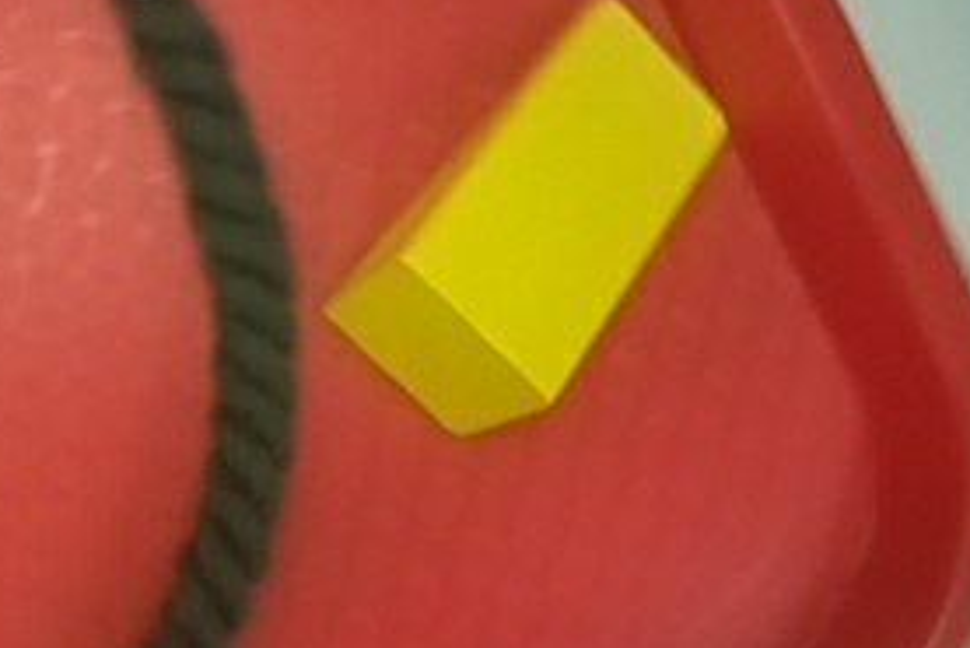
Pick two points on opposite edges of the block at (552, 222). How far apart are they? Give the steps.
True size ≈ 7.0 cm
Edges: (407, 390), (685, 70)
Apparent size = sqrt((685 - 407)^2 + (390 - 70)^2) = 424 px
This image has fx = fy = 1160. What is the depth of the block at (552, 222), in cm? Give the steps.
Depth = focal length * true size / apparent size = 1160 * 7.0 / 424 = 19.2 cm
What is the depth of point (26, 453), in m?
0.190
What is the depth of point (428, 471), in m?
0.201
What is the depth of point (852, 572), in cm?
21.4
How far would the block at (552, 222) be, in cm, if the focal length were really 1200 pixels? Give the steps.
Depth = focal length * true size / apparent size = 1200 * 7.0 / 424 = 19.8 cm
